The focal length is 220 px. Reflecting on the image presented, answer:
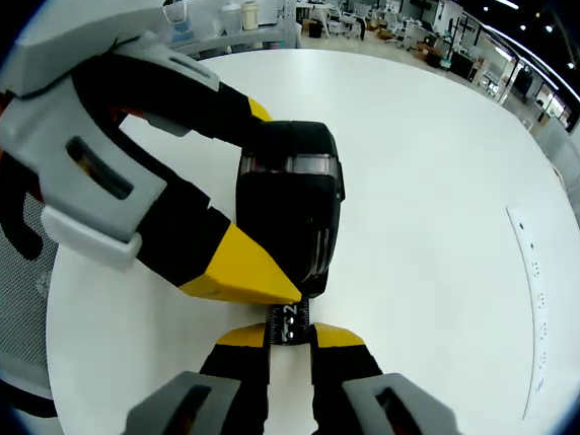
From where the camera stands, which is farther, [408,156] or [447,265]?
[408,156]

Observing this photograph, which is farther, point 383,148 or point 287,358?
point 383,148

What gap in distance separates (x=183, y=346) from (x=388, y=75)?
1.671 feet

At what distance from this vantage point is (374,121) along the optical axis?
0.234 meters

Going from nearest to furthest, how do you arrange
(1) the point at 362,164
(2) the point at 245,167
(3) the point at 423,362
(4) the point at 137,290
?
(2) the point at 245,167 < (3) the point at 423,362 < (4) the point at 137,290 < (1) the point at 362,164

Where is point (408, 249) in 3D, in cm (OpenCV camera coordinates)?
(9.2, 2.5, 14.9)

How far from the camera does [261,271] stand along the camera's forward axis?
2.73 inches

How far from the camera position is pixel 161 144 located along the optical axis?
0.714 feet

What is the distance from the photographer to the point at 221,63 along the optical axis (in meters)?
0.360

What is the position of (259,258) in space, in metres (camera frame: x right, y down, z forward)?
(-0.010, 0.013, 0.070)

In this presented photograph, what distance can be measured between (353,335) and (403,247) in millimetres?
93

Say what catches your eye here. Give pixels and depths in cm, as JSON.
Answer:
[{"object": "tape measure", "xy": [289, 200], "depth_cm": 7.9}, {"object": "blade", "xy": [289, 319], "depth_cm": 10.9}]

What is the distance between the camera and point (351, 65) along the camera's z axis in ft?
1.124

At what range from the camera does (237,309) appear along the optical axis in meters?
0.129

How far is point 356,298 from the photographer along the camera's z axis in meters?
0.132

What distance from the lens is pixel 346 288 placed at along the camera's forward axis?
136 mm

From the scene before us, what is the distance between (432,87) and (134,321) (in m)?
0.602

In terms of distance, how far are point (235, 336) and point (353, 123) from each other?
24.0cm
